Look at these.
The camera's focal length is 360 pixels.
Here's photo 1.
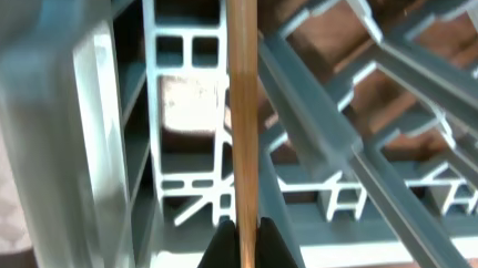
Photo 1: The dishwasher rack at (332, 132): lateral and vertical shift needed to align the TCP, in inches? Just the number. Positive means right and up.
[+0.8, +1.4]

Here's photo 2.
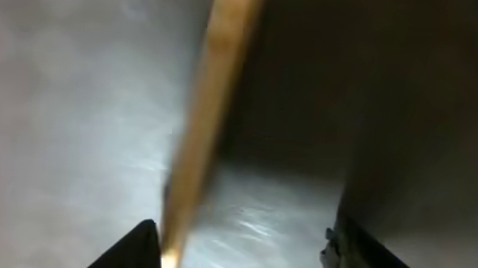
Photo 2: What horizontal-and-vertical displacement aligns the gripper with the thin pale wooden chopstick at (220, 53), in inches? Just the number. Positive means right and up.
[-0.2, +2.0]

